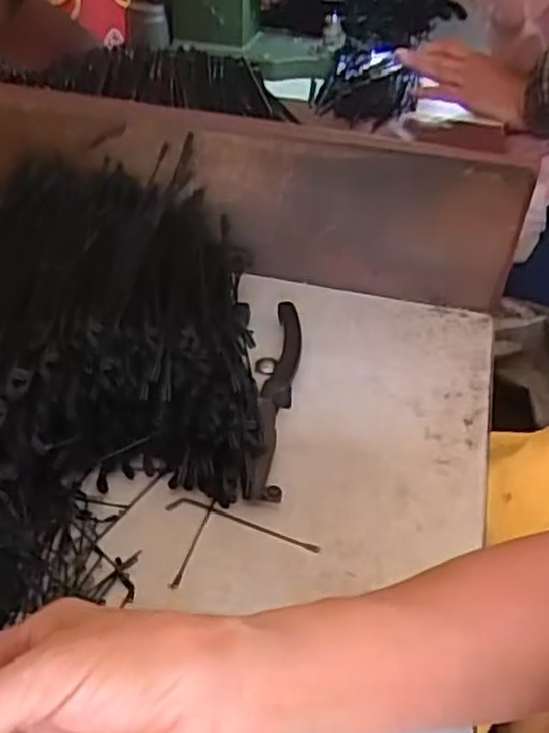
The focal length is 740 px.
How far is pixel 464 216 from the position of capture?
0.526m

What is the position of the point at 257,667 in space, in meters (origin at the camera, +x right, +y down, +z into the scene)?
(-0.006, 0.100, 0.242)

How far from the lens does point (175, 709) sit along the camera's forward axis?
233mm

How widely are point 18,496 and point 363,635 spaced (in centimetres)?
19.7

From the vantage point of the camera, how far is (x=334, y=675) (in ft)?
0.829

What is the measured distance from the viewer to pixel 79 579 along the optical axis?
360 mm

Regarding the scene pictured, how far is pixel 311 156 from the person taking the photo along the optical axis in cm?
52.9

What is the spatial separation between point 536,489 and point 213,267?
1.027ft

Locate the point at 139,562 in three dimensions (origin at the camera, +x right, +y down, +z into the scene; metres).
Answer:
(-0.068, 0.099, 0.371)

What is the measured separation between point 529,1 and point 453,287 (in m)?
0.450

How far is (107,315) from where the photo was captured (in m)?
0.430

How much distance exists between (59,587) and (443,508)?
8.22 inches

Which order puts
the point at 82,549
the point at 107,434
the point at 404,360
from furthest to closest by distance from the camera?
the point at 404,360 → the point at 107,434 → the point at 82,549

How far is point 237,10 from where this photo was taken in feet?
2.995

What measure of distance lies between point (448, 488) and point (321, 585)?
101 mm

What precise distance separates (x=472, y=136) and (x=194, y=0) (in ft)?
1.211

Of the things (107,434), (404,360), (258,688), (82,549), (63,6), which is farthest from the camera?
(63,6)

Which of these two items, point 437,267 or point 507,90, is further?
point 507,90

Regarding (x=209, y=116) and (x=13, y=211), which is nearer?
(x=13, y=211)

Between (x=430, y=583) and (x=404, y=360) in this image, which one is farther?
(x=404, y=360)

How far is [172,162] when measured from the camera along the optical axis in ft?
1.791

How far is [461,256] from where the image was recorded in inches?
21.43

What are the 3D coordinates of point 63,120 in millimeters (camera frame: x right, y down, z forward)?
(-152, -178, 547)
